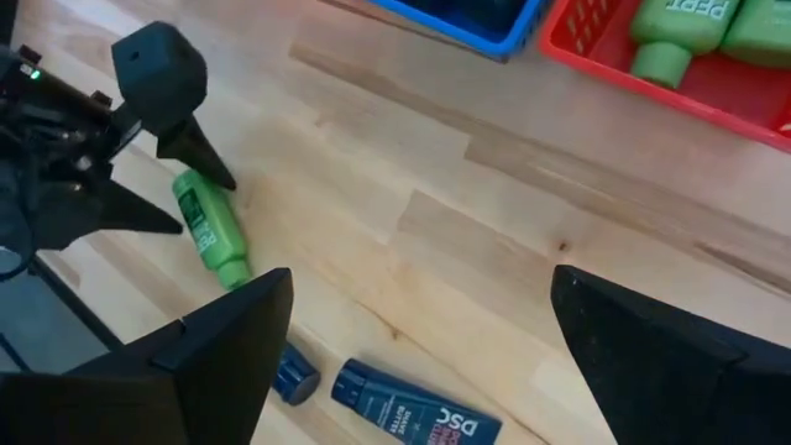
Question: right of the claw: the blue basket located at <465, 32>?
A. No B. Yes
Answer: B

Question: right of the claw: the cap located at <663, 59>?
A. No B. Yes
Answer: B

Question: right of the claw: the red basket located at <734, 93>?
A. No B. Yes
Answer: B

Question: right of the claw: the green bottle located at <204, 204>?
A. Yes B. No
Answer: B

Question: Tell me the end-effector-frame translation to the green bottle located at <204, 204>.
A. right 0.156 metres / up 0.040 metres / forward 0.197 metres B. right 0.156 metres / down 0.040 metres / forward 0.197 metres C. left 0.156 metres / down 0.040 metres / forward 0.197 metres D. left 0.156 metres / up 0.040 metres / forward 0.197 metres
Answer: C

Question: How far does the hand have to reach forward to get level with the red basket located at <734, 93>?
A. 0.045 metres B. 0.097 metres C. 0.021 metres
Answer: B

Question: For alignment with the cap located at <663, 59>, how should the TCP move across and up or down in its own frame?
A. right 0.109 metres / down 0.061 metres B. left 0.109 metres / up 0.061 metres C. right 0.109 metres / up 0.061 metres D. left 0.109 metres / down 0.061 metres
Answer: C

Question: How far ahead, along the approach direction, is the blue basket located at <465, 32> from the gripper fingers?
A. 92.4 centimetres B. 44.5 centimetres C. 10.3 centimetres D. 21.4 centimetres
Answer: C

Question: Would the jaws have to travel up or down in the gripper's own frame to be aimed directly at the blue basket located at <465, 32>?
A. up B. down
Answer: A

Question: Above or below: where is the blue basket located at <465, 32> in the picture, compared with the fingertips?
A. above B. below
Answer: A

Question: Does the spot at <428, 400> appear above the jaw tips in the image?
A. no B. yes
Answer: A

